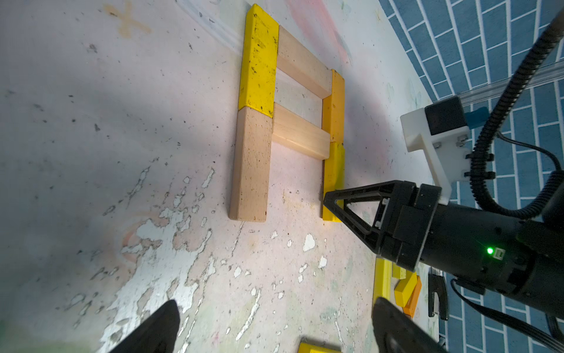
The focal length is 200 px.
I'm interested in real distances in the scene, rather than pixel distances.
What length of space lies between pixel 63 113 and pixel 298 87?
200 mm

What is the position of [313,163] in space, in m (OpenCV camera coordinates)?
(0.046, -0.028, 0.238)

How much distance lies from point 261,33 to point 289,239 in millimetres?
186

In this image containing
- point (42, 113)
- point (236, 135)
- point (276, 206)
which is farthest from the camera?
point (276, 206)

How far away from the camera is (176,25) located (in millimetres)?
143

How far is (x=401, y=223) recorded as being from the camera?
0.16m

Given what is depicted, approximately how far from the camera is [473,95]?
668 millimetres

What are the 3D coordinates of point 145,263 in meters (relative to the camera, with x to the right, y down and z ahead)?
(-0.082, 0.044, 0.125)

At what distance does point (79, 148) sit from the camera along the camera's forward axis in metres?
0.11

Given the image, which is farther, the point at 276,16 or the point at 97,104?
the point at 276,16

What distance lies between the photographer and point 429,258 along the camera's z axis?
0.16 meters

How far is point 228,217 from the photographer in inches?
6.42

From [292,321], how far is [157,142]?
0.643ft

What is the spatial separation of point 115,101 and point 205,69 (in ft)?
0.22

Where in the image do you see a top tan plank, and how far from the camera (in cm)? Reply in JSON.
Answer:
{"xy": [302, 63], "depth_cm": 21.4}

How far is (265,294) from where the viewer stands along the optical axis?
0.602 ft

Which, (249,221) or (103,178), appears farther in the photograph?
(249,221)

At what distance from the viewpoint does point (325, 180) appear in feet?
0.79
